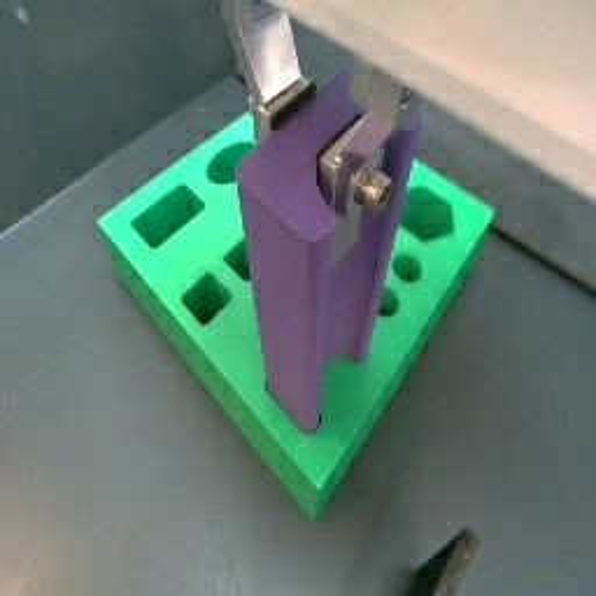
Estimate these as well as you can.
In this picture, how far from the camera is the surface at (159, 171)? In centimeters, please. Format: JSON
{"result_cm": 39.6}
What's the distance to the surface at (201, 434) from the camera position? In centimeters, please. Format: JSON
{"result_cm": 25.4}
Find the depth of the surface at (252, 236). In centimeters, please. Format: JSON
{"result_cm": 12.6}
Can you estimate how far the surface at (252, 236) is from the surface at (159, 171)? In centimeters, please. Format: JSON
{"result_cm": 31.2}
